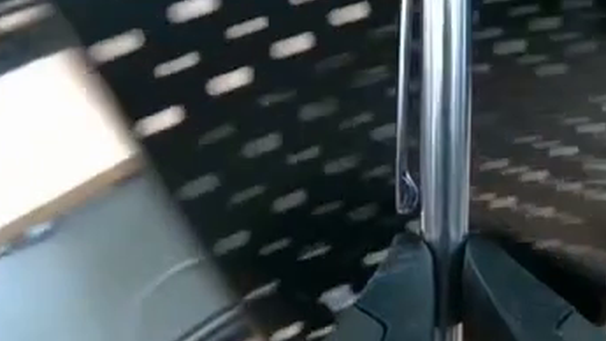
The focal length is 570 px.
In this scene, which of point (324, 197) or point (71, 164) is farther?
point (71, 164)

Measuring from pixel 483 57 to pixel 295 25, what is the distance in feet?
0.31

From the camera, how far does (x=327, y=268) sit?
0.23 meters

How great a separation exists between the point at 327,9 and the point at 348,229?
8.7 cm

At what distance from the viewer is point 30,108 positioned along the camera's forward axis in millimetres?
1248

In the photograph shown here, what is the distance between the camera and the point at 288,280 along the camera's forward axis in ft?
0.73

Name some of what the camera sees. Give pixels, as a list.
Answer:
- clip (404, 113)

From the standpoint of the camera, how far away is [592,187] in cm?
31.8

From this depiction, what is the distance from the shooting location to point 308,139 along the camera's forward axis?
0.21m

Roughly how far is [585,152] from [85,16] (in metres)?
0.26

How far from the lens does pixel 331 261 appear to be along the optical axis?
232 millimetres

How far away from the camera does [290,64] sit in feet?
0.65

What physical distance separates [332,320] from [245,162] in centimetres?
8.4

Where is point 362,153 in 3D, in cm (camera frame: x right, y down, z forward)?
(2.4, -0.7, 22.3)

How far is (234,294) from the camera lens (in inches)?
8.38

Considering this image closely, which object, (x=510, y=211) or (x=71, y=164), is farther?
(x=71, y=164)

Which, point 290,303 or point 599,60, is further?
point 599,60

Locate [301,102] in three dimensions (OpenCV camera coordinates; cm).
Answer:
(0.0, -2.4, 20.4)
